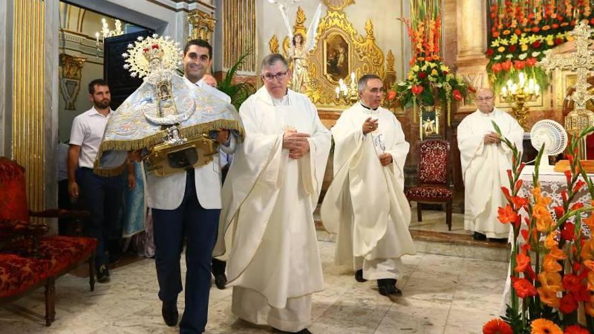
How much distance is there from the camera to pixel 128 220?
4848mm

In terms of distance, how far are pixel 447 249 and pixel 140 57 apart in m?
4.11

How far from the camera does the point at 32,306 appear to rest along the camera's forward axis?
3.43 metres

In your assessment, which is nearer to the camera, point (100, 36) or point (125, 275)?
point (125, 275)

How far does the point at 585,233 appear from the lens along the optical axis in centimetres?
227

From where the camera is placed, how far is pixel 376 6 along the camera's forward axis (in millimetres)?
9281

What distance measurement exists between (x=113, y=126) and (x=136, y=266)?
266 cm

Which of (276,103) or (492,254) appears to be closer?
(276,103)

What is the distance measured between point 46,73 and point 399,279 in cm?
400

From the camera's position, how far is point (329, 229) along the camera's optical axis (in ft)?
13.6

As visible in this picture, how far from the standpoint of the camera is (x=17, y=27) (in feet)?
13.8

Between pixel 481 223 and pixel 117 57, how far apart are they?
5.40m

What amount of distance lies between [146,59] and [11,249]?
68.6 inches

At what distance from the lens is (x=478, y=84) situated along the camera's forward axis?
7598 millimetres

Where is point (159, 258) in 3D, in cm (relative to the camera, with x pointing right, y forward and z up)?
(-83, 269, -56)

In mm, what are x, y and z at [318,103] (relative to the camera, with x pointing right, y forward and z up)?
(431, 8703, 1245)

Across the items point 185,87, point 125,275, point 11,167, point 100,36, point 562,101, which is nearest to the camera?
point 185,87

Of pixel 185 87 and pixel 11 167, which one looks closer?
pixel 185 87

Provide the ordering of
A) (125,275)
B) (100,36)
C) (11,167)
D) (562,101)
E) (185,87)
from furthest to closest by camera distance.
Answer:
(100,36) → (562,101) → (125,275) → (11,167) → (185,87)

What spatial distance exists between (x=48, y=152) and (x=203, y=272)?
9.14 ft

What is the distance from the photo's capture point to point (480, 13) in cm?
762

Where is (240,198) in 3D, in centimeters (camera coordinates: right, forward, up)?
(-35, 275, -20)

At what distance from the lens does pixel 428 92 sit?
7.43m
